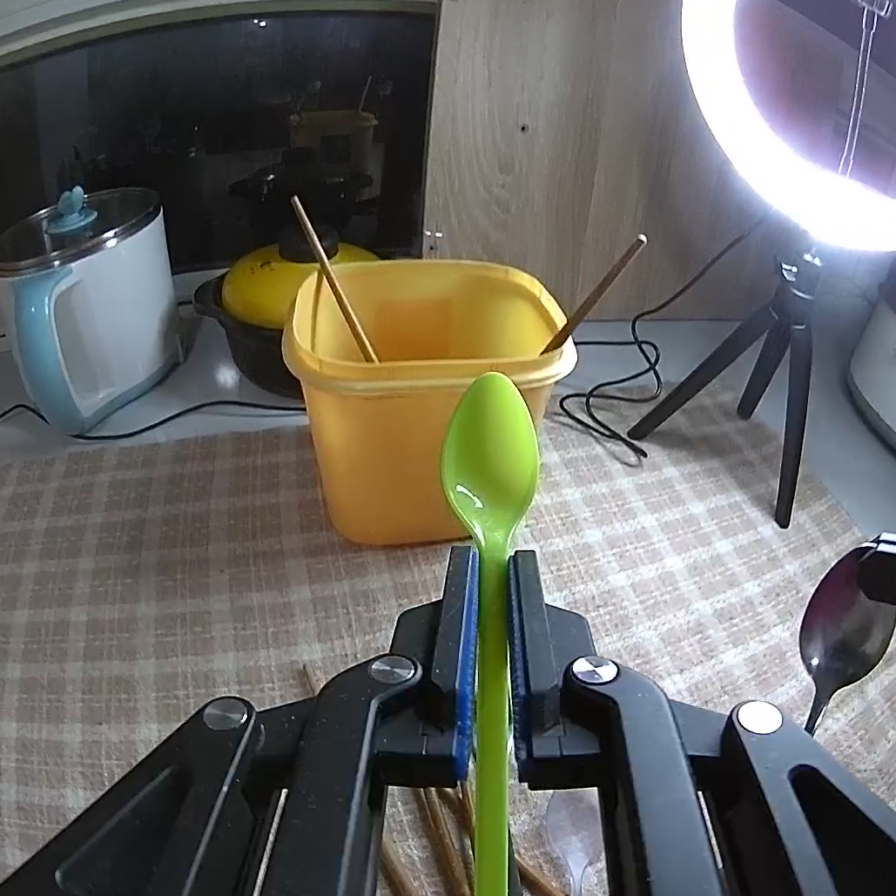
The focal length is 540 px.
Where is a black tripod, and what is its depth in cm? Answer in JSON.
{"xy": [784, 320], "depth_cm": 34.5}
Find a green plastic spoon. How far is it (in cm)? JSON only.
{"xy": [488, 466], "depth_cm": 13.1}
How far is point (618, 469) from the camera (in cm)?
40.8
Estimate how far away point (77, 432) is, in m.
0.332
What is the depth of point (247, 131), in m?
0.449
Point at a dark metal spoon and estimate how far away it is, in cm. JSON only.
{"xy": [846, 631], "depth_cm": 14.0}
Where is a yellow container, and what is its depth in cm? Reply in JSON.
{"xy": [441, 325], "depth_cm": 33.6}
